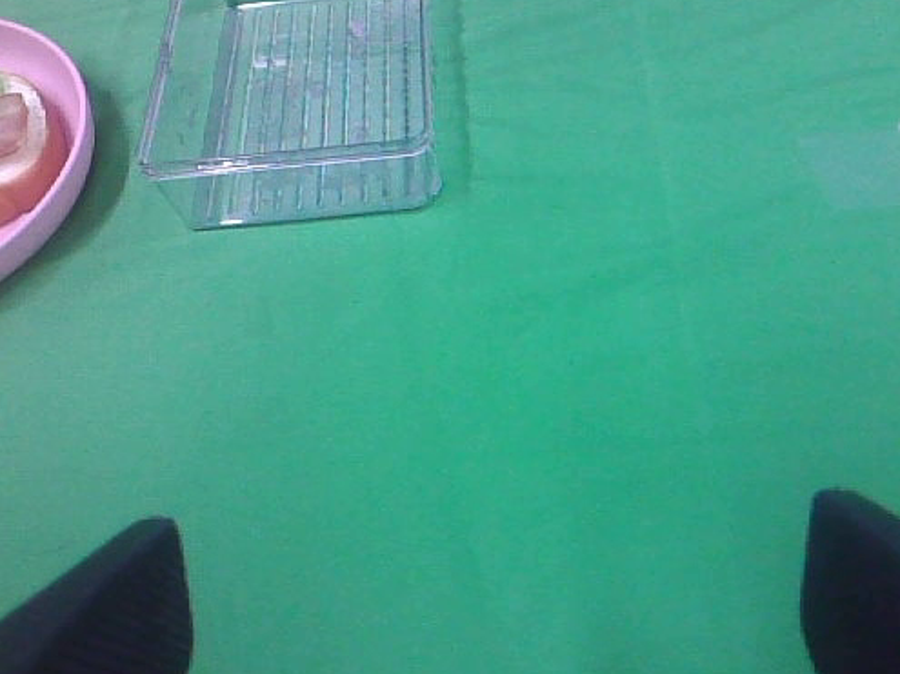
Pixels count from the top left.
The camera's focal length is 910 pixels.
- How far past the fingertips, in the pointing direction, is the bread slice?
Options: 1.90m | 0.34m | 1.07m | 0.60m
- 0.34m
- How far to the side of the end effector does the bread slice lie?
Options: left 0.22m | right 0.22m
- left 0.22m
